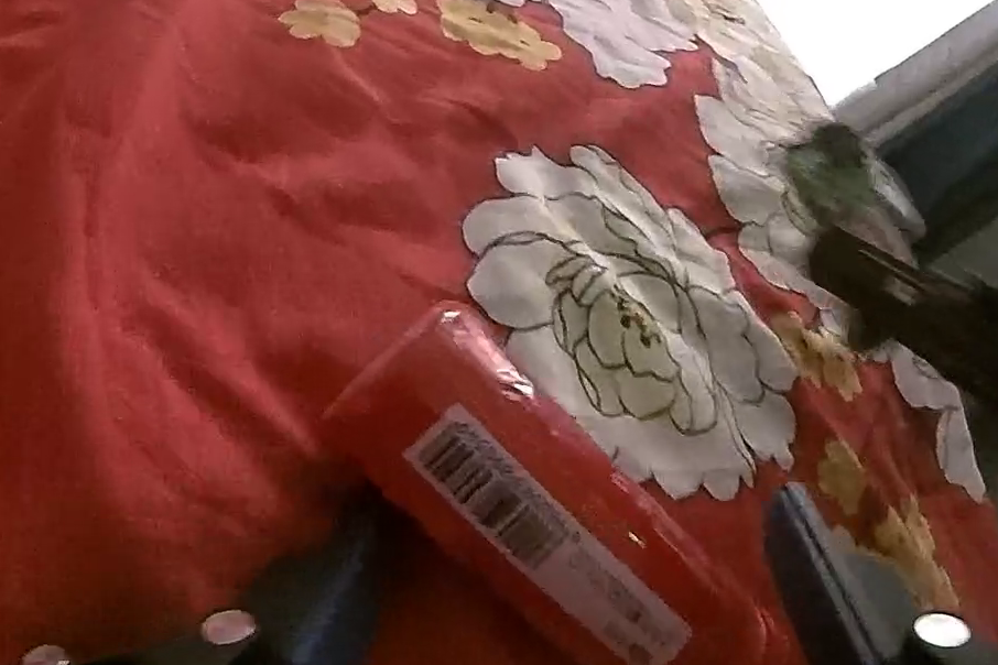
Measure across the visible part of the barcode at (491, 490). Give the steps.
Actual size ≈ 2.6 cm
Edge pixels: (436, 433), (551, 553)
Size in the image = √((551 − 436)² + (553 − 433)²) = 166 px
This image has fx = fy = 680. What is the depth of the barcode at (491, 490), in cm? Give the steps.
Distance from the camera = focal length × actual size ÷ size in the image = 680 × 2.6 ÷ 166 = 10.7 cm
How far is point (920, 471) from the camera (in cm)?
24.2
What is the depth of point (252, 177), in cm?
12.2
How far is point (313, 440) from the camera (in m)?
0.106
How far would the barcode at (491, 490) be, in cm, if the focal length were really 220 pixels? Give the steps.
Distance from the camera = focal length × actual size ÷ size in the image = 220 × 2.6 ÷ 166 = 3.4 cm
